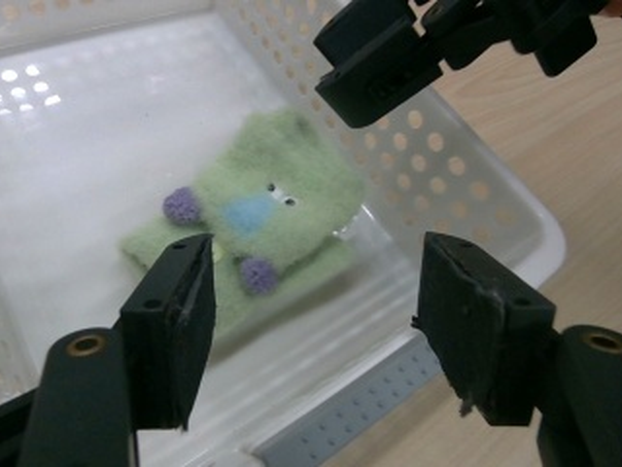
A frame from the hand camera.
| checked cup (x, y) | can't see any checked cup |
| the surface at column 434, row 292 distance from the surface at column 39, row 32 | 28.5 cm |
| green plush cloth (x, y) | column 263, row 228 |
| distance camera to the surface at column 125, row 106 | 25.2 cm |
